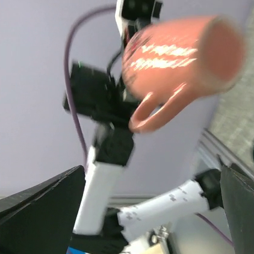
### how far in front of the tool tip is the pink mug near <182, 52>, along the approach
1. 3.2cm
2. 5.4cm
2

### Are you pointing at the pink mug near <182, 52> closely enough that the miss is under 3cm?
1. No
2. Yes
1

